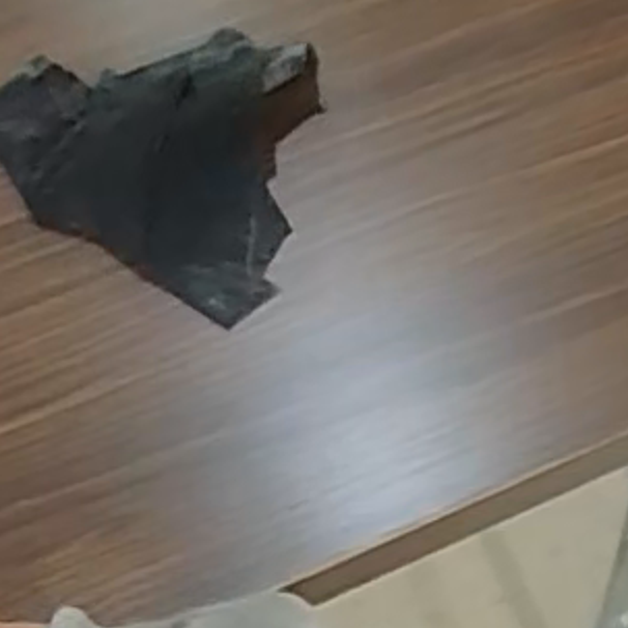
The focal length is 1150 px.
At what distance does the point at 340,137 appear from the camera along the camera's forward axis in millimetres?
678

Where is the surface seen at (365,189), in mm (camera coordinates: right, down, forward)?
(30, -70, 658)

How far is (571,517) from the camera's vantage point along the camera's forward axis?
1366mm

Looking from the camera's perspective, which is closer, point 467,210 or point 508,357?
point 508,357

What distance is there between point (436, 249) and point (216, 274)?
11.9 cm

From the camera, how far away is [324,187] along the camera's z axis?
0.657 m

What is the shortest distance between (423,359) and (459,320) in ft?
0.100

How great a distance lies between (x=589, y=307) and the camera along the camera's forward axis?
1.941 feet

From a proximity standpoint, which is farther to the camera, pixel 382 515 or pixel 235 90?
pixel 235 90

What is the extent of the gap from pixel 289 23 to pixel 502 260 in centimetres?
22.6

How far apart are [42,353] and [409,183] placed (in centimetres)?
22.2

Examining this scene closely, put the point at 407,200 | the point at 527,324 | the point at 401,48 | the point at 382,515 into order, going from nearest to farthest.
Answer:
the point at 382,515, the point at 527,324, the point at 407,200, the point at 401,48

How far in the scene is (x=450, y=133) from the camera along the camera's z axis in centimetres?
67.6

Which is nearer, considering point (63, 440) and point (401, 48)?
point (63, 440)

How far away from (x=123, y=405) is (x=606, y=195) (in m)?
0.285

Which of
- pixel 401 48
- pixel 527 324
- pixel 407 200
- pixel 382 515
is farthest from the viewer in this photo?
pixel 401 48

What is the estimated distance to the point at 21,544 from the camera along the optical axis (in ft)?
1.809

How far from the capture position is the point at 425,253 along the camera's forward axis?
24.58 inches

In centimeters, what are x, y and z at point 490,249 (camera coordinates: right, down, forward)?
(9.5, -3.5, 62.4)

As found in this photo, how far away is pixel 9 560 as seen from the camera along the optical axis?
0.549m

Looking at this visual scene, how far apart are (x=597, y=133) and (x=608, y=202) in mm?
49

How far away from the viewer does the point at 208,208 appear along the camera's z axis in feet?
2.109

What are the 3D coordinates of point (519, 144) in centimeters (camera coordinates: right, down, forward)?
(11.8, -9.7, 66.4)
